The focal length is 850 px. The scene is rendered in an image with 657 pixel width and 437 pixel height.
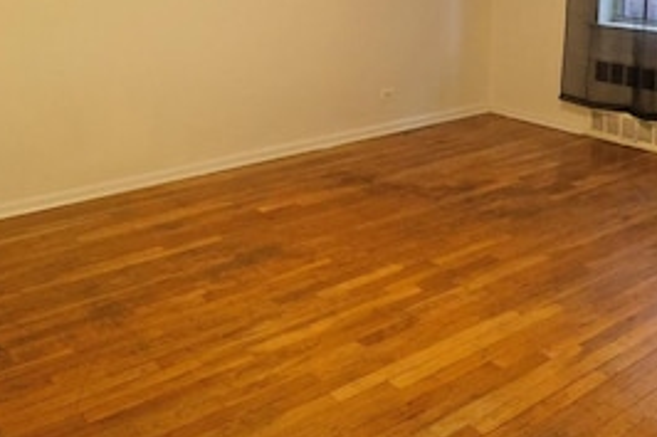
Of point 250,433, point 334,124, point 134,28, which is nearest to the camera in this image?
point 250,433

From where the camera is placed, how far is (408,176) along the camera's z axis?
5147 millimetres

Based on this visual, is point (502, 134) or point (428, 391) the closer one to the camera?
point (428, 391)

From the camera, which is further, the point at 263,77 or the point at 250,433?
the point at 263,77

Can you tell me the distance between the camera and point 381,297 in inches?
141

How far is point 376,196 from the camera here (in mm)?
4792

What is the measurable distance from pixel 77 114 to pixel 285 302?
1750mm

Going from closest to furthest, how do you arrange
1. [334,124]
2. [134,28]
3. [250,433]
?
[250,433], [134,28], [334,124]

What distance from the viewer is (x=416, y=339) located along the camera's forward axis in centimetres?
324

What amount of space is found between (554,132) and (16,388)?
4510 millimetres

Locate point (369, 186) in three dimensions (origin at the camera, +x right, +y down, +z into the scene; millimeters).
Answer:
(224, -195, 4951)

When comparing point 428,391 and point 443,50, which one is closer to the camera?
point 428,391

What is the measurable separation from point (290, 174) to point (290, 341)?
6.84 ft

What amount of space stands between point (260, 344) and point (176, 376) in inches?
14.2

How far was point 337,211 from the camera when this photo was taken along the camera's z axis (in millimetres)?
4554

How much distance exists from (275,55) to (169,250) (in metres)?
1.79

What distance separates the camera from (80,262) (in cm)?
380

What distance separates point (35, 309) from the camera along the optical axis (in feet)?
11.0

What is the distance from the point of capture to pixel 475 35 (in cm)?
648

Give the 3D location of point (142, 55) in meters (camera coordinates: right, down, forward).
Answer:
(-1.05, -0.91, 4.61)

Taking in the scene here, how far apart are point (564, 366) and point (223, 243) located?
168cm

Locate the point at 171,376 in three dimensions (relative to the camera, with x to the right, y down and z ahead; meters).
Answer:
(-0.54, 0.53, 2.93)

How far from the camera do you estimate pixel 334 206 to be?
15.2 feet
